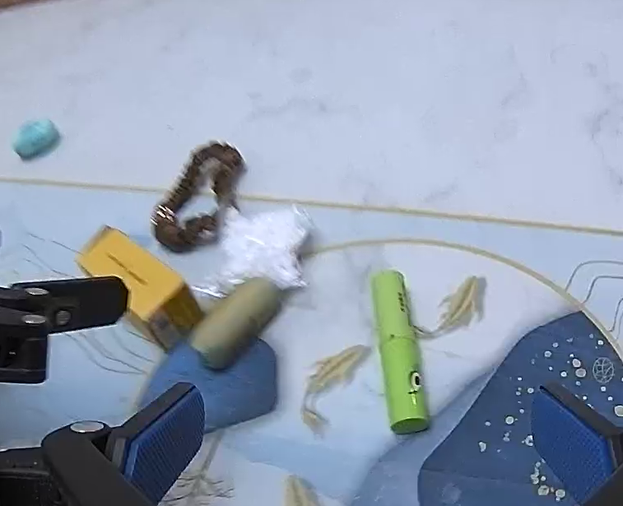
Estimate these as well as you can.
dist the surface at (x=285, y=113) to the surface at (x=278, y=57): 0.081m
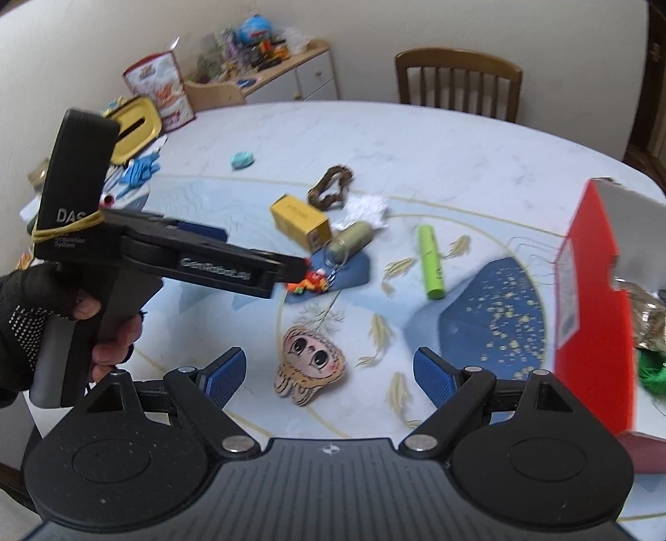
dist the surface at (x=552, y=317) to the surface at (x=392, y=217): 0.201m
